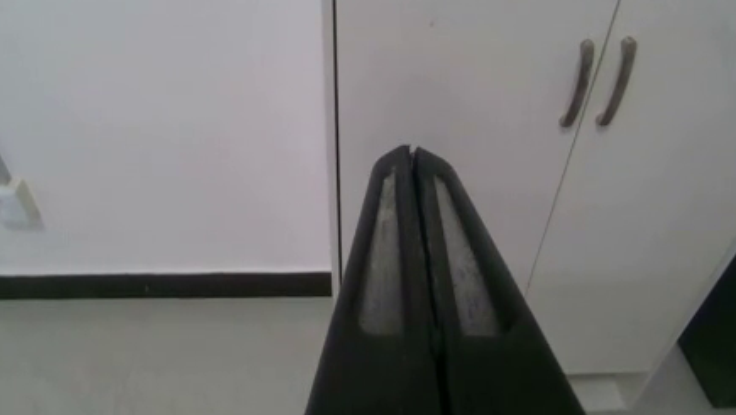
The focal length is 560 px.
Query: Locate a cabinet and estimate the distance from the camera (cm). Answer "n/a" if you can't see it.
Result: (506, 132), 53.5 centimetres
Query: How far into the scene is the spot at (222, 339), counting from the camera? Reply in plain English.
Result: From where the picture was taken, the spot at (222, 339) is about 102.4 centimetres away.
